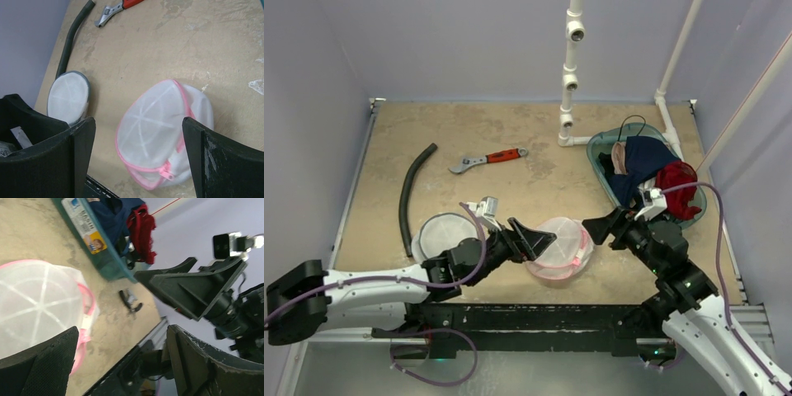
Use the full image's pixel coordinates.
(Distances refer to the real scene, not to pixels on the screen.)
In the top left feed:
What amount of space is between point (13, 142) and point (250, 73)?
0.355 m

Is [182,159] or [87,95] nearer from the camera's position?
[182,159]

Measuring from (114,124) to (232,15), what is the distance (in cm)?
31.1

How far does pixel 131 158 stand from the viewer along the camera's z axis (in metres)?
0.289

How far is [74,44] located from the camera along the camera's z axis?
0.647 meters

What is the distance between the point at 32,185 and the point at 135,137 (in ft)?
0.767

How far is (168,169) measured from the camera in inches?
9.84

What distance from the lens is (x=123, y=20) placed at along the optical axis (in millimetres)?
489

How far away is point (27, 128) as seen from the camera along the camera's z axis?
0.869ft

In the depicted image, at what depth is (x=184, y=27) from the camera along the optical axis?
0.349 meters

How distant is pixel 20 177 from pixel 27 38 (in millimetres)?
817

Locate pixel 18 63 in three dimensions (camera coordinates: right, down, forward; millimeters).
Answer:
(-444, -139, 717)

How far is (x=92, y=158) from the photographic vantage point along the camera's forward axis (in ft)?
1.410

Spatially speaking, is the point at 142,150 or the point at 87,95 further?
the point at 87,95

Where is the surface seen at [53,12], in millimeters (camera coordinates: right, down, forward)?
(-339, -374, 789)

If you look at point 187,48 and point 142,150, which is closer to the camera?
point 142,150

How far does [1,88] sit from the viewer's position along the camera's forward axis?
68.8cm

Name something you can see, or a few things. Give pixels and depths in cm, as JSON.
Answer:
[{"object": "bag", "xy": [156, 128], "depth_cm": 27.0}]
